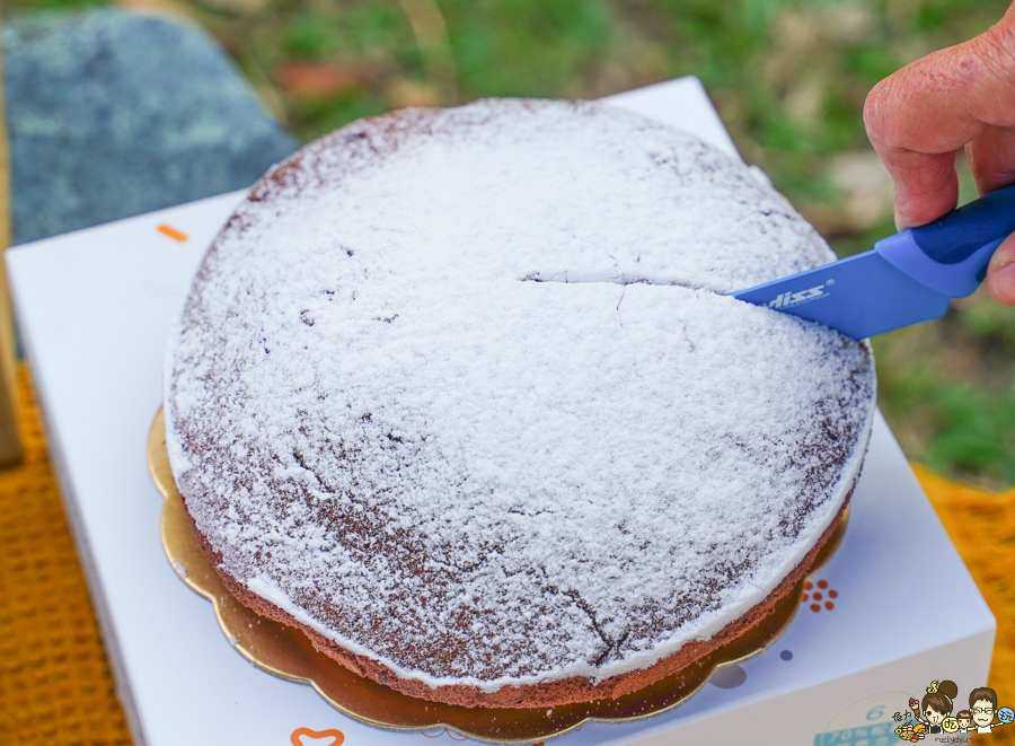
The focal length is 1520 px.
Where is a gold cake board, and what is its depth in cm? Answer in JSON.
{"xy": [396, 704], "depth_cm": 45.1}
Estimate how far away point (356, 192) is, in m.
0.479
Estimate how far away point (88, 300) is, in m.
0.531
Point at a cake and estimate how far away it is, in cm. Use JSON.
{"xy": [509, 404], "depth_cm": 43.1}
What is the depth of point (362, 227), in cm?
46.5
